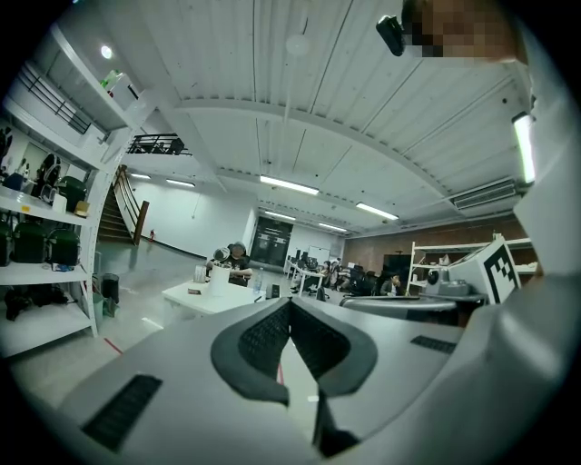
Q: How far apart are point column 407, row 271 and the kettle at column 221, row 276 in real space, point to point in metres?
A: I get 4.28 m.
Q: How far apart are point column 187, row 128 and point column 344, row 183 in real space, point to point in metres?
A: I get 3.25 m.
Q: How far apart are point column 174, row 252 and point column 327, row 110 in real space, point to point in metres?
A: I get 5.58 m.
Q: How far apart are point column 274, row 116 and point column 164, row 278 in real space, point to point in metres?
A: I get 3.43 m.
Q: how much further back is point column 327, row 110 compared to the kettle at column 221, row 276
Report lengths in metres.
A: Point column 327, row 110 is farther by 0.41 m.
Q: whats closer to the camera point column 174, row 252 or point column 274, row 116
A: Point column 274, row 116 is nearer.
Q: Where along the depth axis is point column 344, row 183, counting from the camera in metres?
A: That's 2.82 m.
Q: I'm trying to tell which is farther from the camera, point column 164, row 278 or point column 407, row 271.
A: The more distant is point column 407, row 271.
